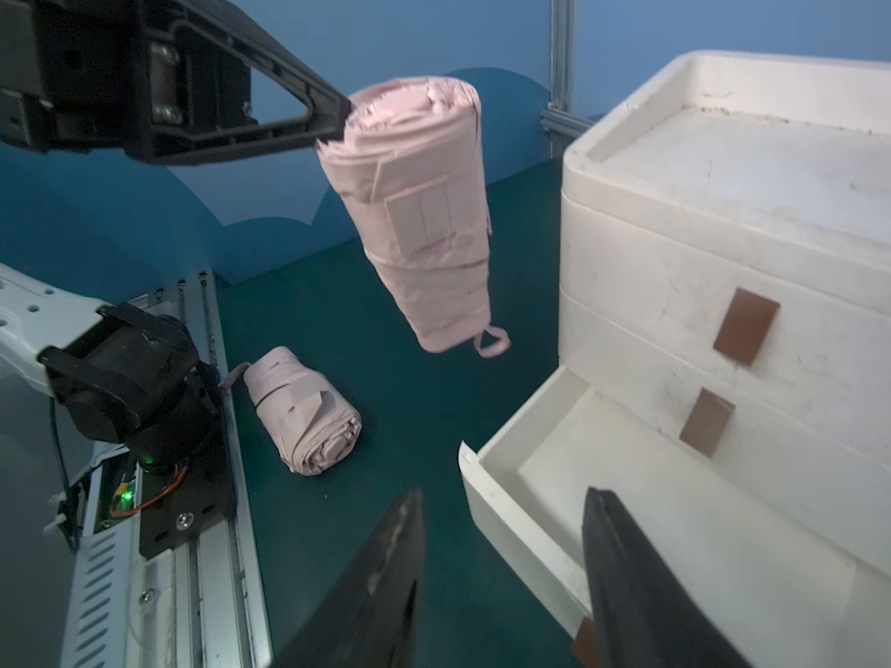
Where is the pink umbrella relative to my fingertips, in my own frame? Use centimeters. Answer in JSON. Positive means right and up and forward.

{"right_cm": -3.8, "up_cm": 3.7, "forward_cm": 11.5}

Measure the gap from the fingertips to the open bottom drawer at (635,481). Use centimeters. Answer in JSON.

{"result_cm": 30.1}

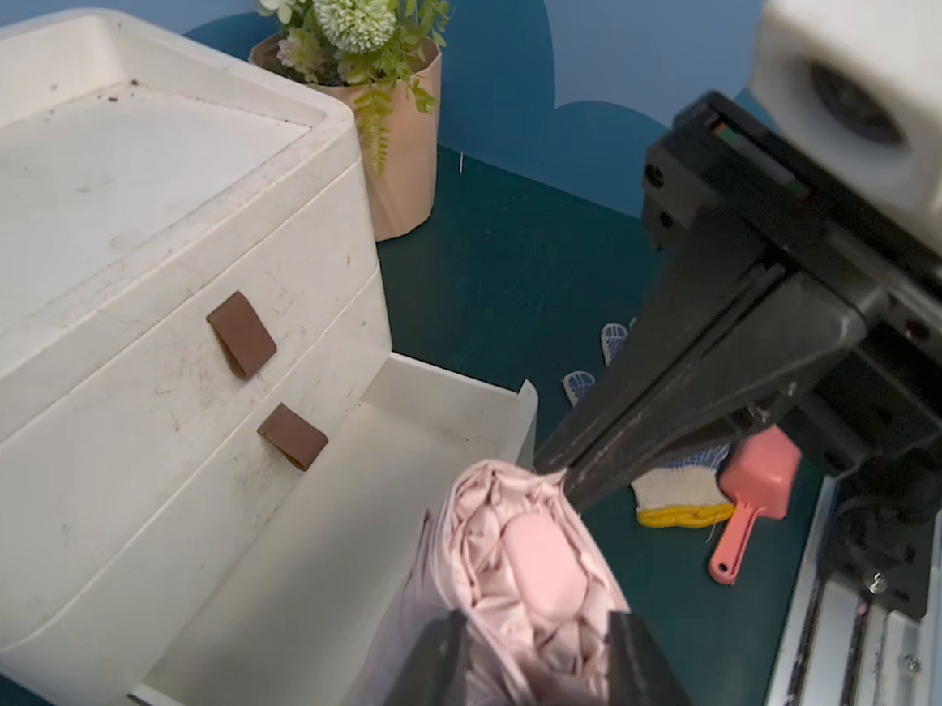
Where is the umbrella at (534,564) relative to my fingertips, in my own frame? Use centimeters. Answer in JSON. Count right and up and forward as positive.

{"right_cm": 0.0, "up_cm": 0.5, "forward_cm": 0.7}

